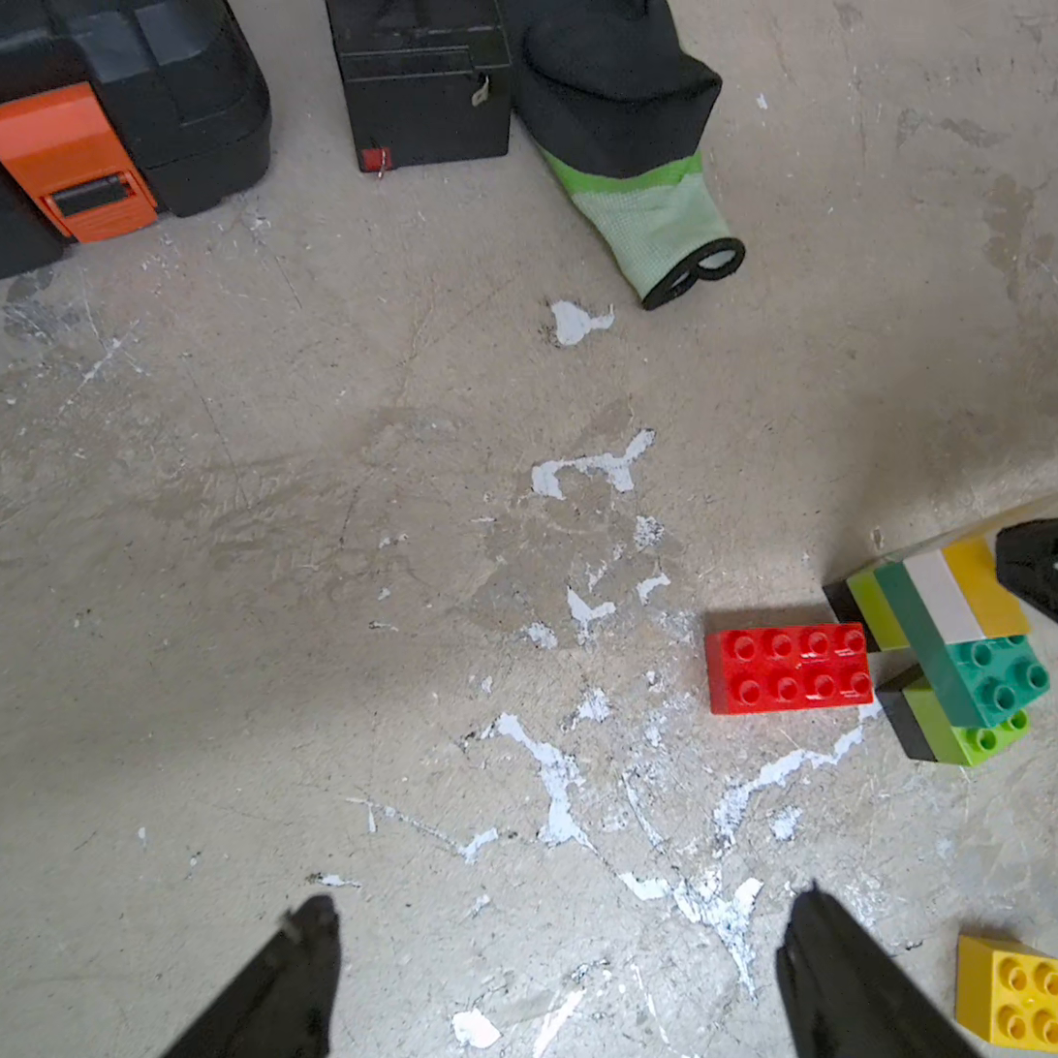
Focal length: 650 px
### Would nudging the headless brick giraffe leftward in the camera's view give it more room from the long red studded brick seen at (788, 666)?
no

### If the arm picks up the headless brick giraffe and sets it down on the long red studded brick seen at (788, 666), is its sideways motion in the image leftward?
yes

